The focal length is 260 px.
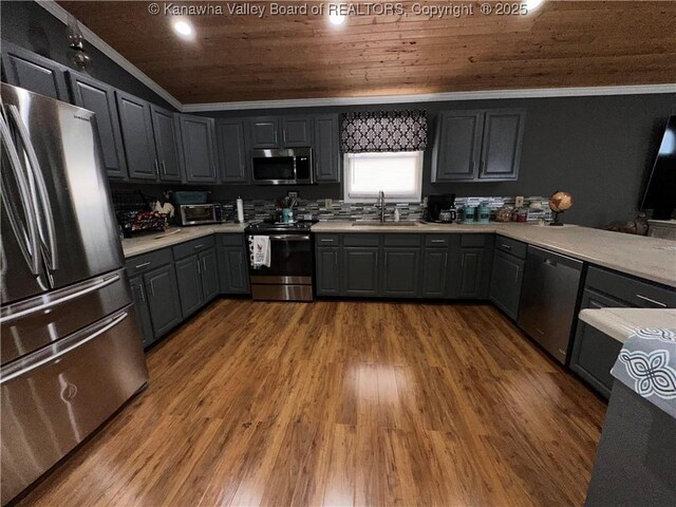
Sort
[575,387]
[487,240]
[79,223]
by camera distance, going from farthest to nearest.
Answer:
[487,240], [575,387], [79,223]

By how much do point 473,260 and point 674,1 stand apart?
2470 mm

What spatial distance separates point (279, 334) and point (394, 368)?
1.12 m

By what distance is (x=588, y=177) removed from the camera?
10.7ft

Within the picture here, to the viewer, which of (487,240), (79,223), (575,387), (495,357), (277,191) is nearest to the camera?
(79,223)

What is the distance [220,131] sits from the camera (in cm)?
329

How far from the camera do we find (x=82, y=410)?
138 centimetres

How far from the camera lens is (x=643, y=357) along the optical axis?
0.63m

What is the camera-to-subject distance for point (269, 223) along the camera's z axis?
3352 millimetres

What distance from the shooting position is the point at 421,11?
2.14 m

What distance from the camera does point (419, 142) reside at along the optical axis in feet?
10.9

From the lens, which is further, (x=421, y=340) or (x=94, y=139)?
(x=421, y=340)

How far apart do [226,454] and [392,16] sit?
329cm

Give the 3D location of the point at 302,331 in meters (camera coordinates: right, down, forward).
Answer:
(-0.35, 0.76, 2.57)

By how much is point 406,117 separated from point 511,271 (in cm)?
216

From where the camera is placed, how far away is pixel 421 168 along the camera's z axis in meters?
3.45

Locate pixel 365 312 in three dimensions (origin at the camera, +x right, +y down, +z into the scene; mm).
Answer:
(315, 660, 2965)

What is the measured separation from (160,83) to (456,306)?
4.39 metres

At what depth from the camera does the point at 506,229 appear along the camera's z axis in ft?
9.04

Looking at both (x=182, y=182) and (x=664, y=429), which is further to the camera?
(x=182, y=182)

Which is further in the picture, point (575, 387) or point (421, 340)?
point (421, 340)

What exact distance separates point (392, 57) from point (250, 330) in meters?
3.08

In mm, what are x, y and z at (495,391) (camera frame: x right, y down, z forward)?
(1059, 925, 1767)
